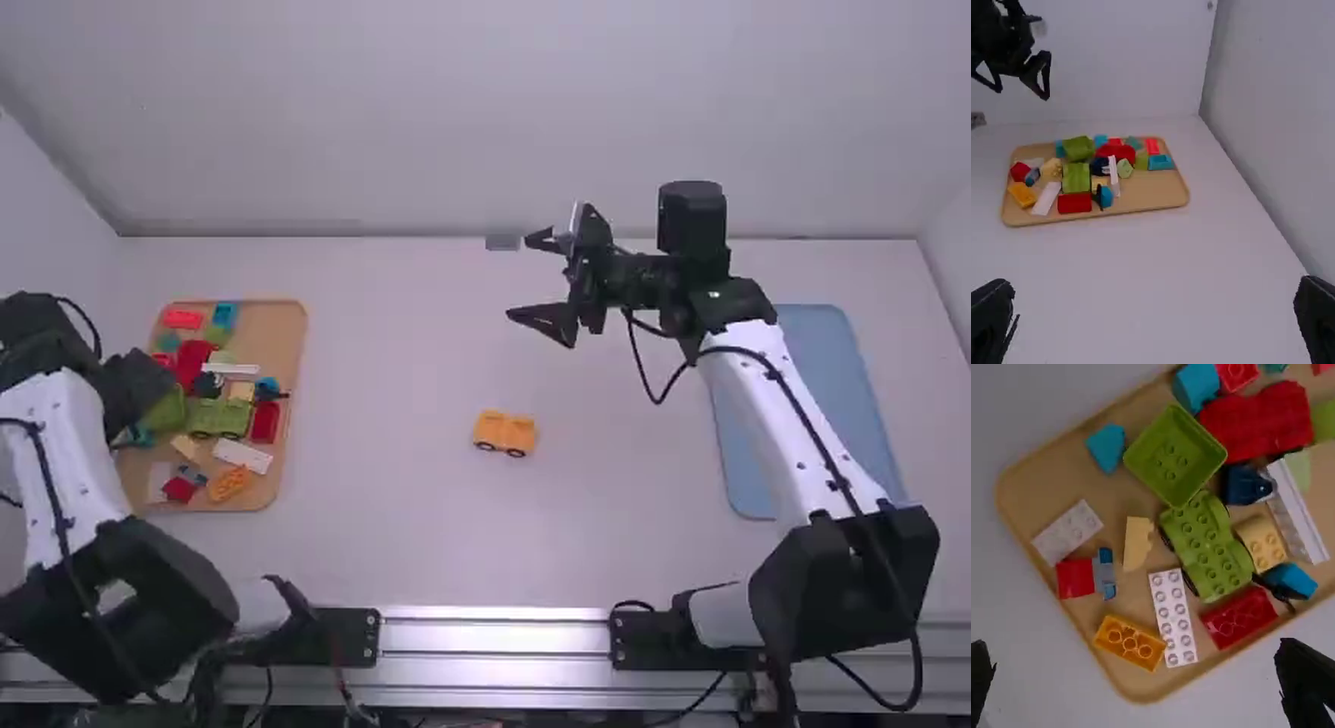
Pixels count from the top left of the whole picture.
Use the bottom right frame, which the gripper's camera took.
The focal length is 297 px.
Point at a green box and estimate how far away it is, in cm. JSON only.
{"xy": [1174, 456], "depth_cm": 26.0}
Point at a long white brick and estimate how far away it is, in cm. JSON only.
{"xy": [1173, 618], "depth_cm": 28.6}
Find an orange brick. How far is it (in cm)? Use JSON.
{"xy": [1130, 643], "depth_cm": 27.6}
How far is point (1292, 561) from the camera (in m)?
0.295
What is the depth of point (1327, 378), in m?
0.282
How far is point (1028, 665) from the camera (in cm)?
29.7
